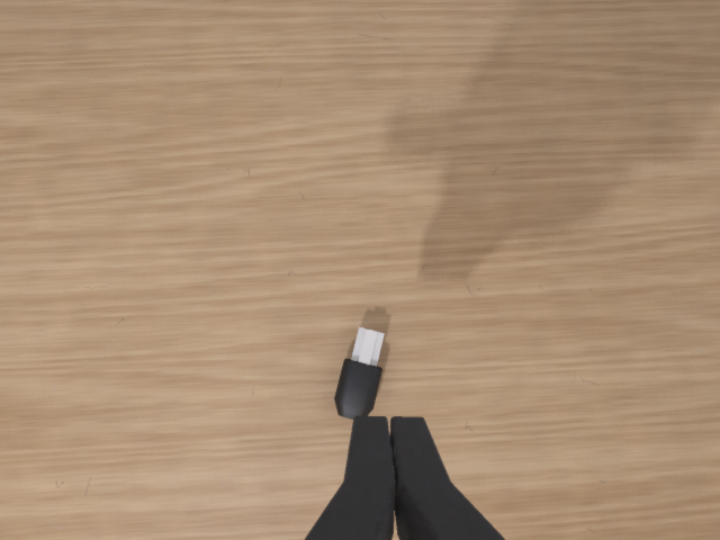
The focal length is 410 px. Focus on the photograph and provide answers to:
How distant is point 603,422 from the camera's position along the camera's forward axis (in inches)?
7.37

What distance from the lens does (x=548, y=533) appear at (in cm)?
17.9

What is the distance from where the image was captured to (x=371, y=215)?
7.92 inches

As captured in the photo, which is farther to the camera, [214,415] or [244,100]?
[244,100]

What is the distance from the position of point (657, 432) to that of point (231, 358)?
198 millimetres

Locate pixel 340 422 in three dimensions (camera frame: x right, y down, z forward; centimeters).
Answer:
(-0.9, 6.9, 18.6)

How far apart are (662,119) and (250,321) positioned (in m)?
0.232

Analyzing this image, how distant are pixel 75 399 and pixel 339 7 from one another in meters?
0.234

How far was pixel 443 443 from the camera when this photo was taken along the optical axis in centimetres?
18.5

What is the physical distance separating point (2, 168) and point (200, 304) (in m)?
0.122

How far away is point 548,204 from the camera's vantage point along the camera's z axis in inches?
8.01

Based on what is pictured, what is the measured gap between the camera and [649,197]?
20.5cm

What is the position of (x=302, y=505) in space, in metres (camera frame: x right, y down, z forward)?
(-0.025, 0.104, 0.180)

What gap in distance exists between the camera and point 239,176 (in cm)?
20.3

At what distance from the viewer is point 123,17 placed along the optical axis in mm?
216

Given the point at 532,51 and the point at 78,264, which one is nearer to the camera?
the point at 78,264

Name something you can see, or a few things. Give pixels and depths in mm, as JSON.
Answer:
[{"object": "plug", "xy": [360, 376], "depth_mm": 176}]
